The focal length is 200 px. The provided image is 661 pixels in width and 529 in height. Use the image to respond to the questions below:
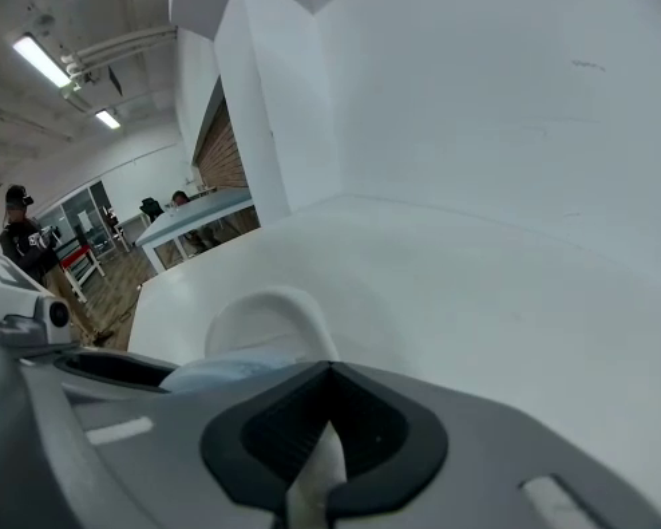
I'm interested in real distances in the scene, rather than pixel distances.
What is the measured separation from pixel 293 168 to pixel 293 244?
247mm

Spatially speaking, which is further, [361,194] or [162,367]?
[361,194]

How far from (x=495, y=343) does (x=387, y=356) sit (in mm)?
98

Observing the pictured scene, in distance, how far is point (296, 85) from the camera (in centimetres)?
40.6

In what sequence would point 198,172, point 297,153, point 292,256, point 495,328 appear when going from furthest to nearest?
point 198,172 → point 297,153 → point 292,256 → point 495,328

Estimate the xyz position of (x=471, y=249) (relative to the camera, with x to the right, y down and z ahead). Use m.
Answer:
(0.203, -0.021, 0.256)

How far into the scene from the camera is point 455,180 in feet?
1.106

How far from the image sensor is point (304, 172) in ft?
1.675

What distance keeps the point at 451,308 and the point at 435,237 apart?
15.2 cm

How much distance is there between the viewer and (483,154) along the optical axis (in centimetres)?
27.3

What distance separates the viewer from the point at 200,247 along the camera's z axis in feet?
8.215

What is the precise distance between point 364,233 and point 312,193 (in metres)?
0.267

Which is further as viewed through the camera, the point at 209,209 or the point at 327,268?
the point at 209,209

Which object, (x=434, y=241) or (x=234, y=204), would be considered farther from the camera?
(x=234, y=204)

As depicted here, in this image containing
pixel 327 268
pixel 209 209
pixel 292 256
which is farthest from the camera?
pixel 209 209

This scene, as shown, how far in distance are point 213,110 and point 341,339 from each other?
5.943ft

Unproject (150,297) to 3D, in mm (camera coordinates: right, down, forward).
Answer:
(-327, 61, 295)

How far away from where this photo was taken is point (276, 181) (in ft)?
1.725

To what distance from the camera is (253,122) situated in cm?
48.4

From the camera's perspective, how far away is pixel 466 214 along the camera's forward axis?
1.148 ft

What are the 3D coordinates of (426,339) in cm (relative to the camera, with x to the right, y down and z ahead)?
(8.4, 6.6, 16.2)

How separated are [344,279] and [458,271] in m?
0.144

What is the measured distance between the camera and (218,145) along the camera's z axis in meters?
1.693
